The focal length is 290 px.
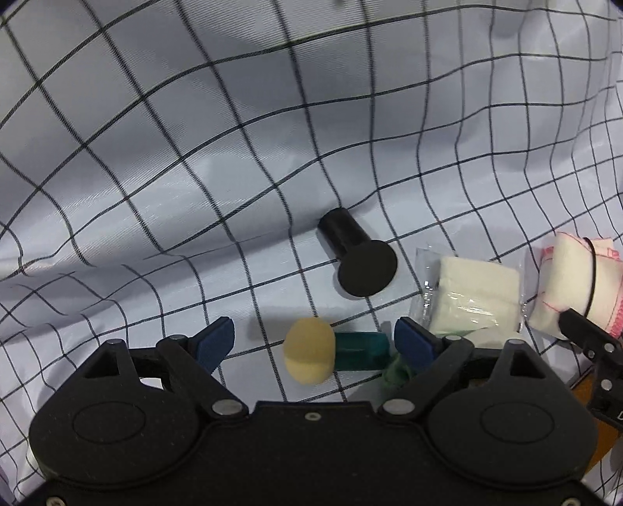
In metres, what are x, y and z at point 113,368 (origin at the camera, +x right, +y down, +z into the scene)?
(-0.069, 0.039, 0.076)

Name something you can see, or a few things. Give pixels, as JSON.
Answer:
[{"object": "teal green handle", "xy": [335, 352]}, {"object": "black grid", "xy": [156, 136]}]

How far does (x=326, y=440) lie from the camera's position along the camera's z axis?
50 millimetres

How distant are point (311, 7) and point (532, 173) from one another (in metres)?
0.222

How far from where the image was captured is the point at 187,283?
0.189 metres

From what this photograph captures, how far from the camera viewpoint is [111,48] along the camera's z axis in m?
0.078

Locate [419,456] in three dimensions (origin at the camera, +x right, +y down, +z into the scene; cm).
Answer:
(2.0, 3.9, 4.3)

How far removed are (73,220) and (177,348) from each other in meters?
0.109

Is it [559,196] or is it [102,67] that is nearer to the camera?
[102,67]

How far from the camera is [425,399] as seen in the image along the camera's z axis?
0.061m

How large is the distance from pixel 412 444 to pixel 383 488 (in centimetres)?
1.3

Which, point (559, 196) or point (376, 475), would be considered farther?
point (559, 196)

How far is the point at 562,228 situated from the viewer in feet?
0.580

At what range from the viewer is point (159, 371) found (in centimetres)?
8.3

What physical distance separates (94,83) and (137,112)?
1.17 inches

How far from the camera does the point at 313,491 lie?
37 mm

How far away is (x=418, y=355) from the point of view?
107mm

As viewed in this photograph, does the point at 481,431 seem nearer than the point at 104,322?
Yes
